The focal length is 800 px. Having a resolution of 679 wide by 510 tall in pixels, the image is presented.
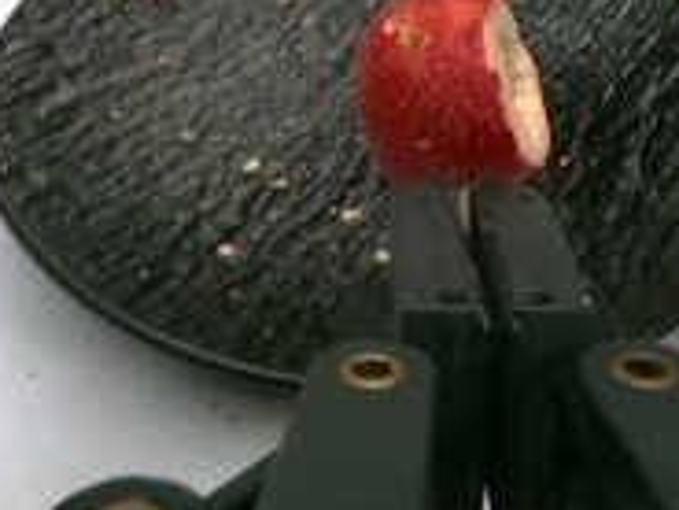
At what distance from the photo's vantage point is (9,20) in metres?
0.219

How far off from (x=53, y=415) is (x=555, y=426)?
124 mm

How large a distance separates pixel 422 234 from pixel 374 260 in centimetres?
9.5

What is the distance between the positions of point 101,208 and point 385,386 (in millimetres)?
130

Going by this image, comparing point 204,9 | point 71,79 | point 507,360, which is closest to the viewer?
point 507,360

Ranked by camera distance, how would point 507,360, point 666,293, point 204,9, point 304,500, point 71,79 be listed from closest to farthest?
point 304,500
point 507,360
point 666,293
point 71,79
point 204,9

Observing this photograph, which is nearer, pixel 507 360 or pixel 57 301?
pixel 507 360

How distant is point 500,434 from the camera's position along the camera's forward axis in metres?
0.082

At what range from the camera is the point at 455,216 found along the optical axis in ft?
0.316

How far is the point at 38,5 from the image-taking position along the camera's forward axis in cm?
22.7

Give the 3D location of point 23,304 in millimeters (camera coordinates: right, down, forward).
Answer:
(-72, 11, 189)

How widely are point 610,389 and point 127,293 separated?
0.383 feet

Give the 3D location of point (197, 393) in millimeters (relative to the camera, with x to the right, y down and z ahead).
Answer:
(-30, 29, 176)

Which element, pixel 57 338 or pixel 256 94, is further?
pixel 256 94

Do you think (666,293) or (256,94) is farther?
(256,94)

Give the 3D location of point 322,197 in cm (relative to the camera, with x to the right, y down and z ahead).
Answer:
(-0.4, -1.5, 20.0)

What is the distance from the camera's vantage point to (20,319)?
0.187 m

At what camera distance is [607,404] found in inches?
2.62

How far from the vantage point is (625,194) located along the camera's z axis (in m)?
0.200

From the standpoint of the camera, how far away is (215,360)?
0.154 meters

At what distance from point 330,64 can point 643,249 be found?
0.106m

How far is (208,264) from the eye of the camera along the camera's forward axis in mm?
180

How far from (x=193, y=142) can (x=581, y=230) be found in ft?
0.332
